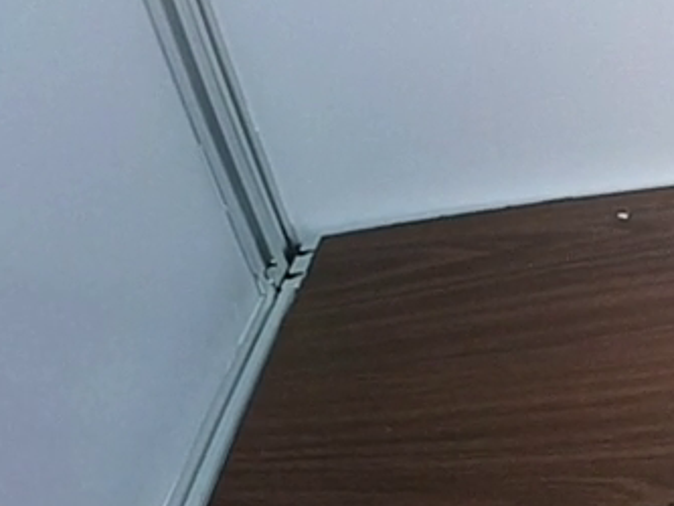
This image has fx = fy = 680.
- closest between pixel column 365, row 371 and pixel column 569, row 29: pixel column 365, row 371
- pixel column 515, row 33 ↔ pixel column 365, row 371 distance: 23 cm
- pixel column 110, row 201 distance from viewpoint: 34 cm
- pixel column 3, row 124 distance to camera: 28 cm
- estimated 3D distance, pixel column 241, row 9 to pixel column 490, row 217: 22 cm
